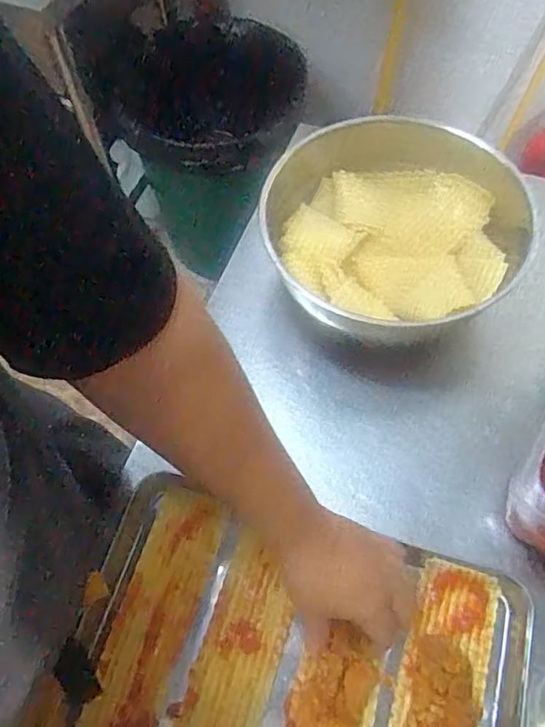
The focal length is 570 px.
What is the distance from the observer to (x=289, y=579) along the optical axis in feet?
1.561

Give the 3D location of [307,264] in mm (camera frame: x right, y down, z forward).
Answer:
(42, -114, 679)

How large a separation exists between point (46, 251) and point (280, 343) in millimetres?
396

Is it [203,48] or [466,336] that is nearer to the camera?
[466,336]

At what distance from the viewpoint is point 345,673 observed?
1.631 feet

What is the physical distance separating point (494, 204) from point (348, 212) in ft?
0.590

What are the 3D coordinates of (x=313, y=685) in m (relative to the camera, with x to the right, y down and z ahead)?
(0.037, 0.292, 0.500)

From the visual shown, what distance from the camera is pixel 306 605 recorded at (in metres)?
0.485

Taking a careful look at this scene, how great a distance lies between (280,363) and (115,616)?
326 mm

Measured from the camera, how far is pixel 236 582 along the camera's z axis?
1.823 feet

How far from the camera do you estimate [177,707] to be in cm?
50.7

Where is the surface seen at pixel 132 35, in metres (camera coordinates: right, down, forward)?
(-0.354, -0.823, 1.481)

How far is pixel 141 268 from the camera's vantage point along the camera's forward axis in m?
0.336

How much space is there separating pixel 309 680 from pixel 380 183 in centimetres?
58.4

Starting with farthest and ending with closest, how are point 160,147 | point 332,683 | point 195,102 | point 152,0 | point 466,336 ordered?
point 195,102 → point 152,0 → point 160,147 → point 466,336 → point 332,683

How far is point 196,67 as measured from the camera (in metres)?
1.511

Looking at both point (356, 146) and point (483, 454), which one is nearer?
point (483, 454)

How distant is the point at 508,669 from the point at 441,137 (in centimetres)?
59.9

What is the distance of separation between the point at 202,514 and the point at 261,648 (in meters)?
0.141

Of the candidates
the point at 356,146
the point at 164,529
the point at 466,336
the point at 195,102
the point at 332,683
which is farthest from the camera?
the point at 195,102

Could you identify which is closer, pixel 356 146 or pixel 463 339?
pixel 463 339

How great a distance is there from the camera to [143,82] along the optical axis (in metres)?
1.566

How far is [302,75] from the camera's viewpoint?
1.506 m
